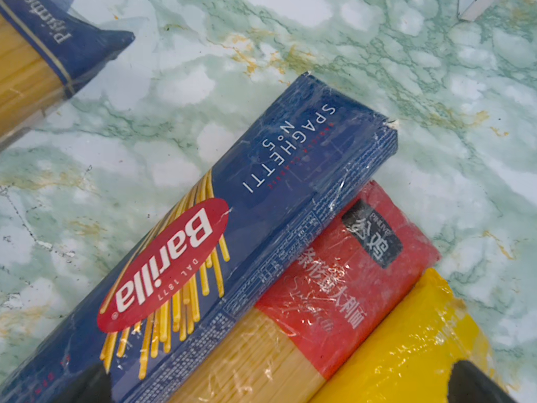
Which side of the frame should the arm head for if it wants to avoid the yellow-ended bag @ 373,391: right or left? left
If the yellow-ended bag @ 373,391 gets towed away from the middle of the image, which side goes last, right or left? left
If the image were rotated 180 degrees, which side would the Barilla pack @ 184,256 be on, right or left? right
